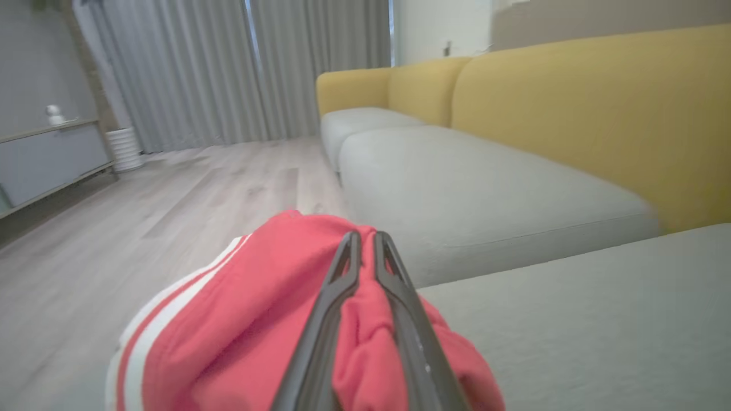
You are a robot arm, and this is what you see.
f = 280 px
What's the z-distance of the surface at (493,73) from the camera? The surface at (493,73) sits about 1107 mm away.
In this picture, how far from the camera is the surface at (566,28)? It's about 1086 mm away.
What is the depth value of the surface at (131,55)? Its depth is about 2751 mm.
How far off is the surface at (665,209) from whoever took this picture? It's about 585 mm away.
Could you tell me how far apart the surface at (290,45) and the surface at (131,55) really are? About 1638 mm apart.
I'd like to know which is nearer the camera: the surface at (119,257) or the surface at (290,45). The surface at (119,257) is nearer.
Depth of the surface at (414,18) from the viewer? About 2463 mm.
